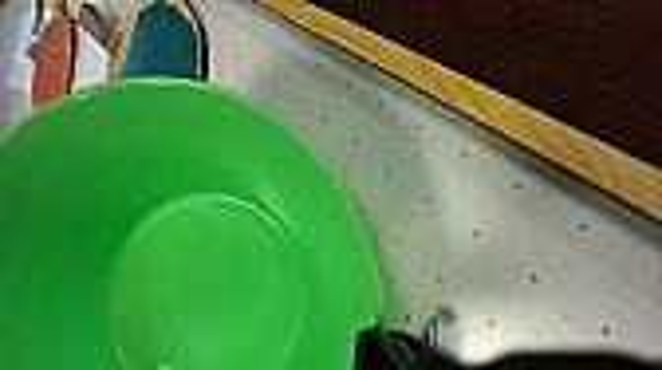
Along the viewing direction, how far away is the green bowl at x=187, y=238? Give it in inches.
about 7.5 in
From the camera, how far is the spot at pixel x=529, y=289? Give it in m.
about 0.136 m
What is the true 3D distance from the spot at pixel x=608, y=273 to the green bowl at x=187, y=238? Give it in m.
about 0.185 m
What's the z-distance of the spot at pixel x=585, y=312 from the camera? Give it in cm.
about 12.6 cm
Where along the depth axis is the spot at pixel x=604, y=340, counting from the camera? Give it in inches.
about 4.8 in
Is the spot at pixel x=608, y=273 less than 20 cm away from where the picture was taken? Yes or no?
yes
